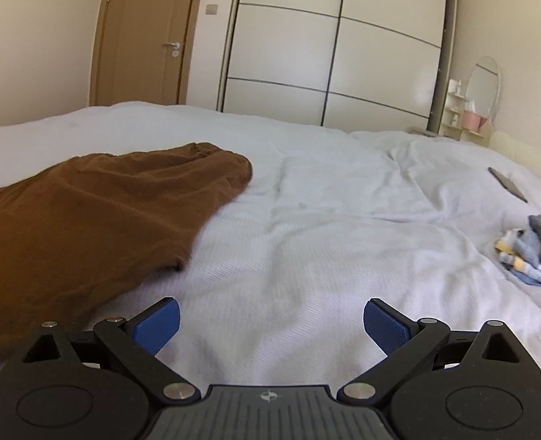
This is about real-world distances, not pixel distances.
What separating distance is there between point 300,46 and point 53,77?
6.014 ft

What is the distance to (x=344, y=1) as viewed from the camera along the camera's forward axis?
1814 millimetres

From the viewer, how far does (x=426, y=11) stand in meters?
1.779

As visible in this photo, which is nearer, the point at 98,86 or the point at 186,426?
the point at 186,426

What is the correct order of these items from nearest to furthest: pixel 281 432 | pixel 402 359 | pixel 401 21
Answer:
pixel 281 432 → pixel 402 359 → pixel 401 21

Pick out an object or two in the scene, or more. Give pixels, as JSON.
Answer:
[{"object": "bed", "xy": [314, 210]}, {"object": "brown garment", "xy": [82, 218]}]

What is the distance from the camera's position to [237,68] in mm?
2066

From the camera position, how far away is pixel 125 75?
2069 millimetres

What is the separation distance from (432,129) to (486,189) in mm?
1988

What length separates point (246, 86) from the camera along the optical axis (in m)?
2.122

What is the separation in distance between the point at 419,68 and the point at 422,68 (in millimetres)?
26

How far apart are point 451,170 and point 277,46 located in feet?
6.142

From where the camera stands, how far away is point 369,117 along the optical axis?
2.155m

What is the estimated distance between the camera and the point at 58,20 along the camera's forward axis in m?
1.423

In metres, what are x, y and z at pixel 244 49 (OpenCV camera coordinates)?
(-0.198, -1.261, 2.007)

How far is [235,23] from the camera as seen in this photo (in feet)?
6.332

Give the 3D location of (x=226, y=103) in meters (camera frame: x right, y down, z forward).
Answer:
(-0.334, -0.879, 2.174)

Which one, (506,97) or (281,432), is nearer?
(281,432)
